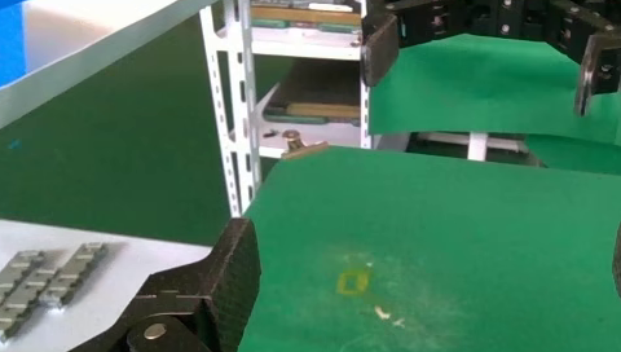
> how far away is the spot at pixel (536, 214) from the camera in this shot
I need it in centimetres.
67.1 centimetres.
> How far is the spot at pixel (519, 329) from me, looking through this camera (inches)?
20.3 inches.
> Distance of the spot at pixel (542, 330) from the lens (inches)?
20.2 inches.
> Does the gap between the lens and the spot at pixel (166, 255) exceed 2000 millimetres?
No.
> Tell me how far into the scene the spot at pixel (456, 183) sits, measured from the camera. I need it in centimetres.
73.8 centimetres.
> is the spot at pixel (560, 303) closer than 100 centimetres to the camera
Yes.
